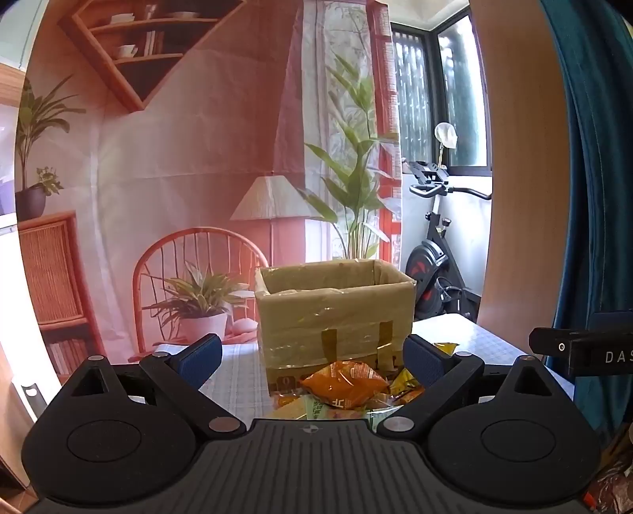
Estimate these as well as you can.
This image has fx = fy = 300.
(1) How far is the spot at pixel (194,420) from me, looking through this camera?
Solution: It's roughly 5.9 cm from the lens.
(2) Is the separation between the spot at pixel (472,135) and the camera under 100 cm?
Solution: No
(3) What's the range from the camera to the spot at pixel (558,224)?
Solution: I'd estimate 51.6 cm.
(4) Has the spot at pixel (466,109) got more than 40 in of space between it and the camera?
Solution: Yes
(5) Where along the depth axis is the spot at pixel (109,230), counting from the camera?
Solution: Its depth is about 62.0 cm.
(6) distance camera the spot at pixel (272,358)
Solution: 50.4 cm, roughly.
